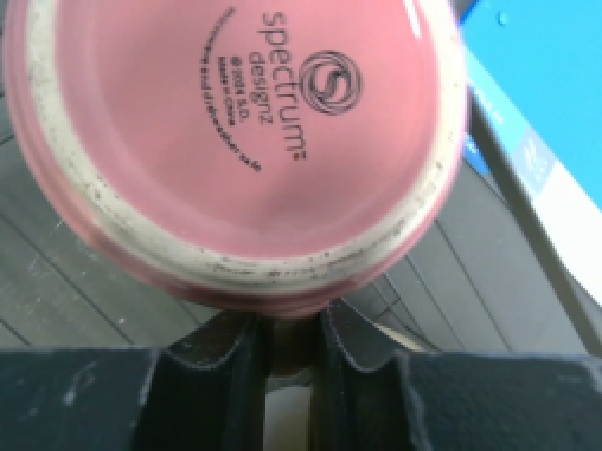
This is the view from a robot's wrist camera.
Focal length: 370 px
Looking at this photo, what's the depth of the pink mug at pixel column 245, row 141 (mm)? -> 69
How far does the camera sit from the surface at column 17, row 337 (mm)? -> 181
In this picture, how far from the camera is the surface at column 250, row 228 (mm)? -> 70
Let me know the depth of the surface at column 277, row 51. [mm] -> 68
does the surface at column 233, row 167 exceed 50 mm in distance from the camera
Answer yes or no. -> Yes.
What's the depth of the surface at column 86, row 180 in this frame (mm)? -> 62
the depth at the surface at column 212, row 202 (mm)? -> 68
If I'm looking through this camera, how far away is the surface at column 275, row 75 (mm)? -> 69
